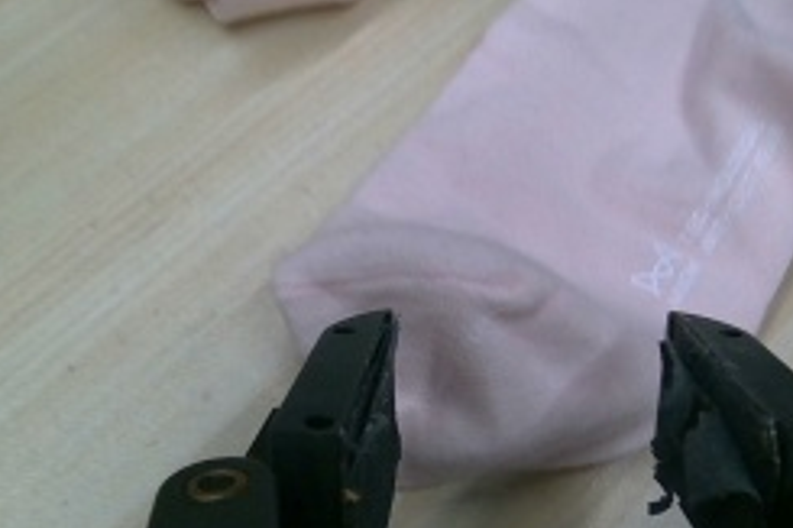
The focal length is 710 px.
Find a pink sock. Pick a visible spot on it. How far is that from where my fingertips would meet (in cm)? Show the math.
Where the fingertips would meet: pixel (529, 380), depth ≈ 11.4 cm
Pink sock: pixel (590, 199), depth ≈ 14.1 cm
Ahead = object depth − fingertip depth = 14.1 − 11.4 = 2.7 cm
Right of the fingertips ≈ 1.5 cm
Down from the fingertips ≈ -3.4 cm
Total distance = √(ahead² + right² + down²) = √(2.7² + 1.5² + (-3.4)²) = 4.6 cm
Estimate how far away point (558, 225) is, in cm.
13.9
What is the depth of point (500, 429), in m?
0.10
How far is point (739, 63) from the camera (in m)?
0.15
